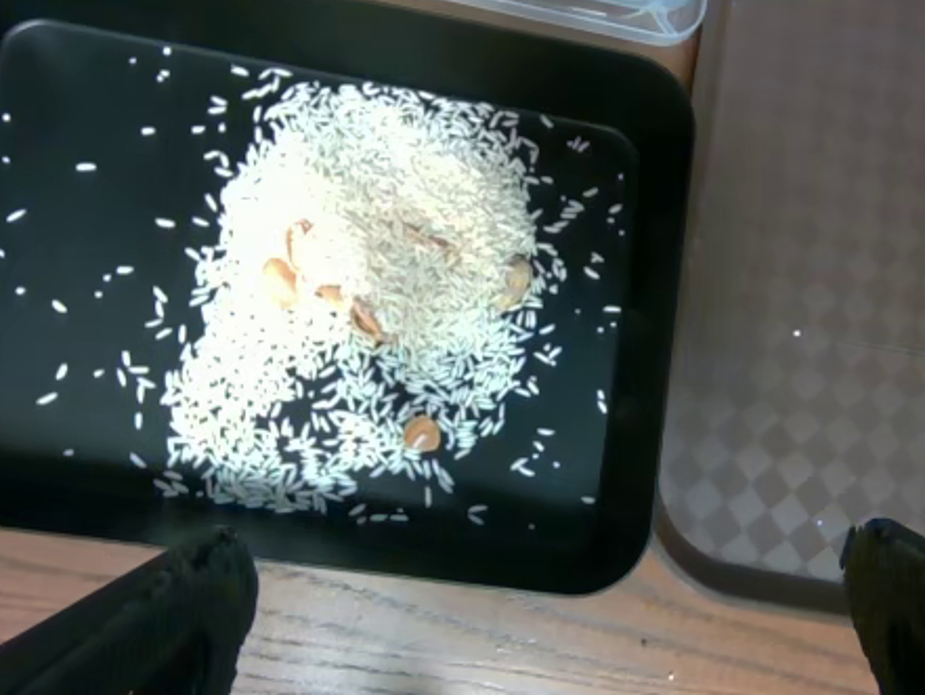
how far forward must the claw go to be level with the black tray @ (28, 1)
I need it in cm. Approx. 20.1 centimetres
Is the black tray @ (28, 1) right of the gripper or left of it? Left
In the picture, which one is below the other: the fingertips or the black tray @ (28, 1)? The fingertips
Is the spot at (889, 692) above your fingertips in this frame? No
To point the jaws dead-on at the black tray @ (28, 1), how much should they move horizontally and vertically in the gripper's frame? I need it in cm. Left by 18.9 centimetres, up by 6.8 centimetres
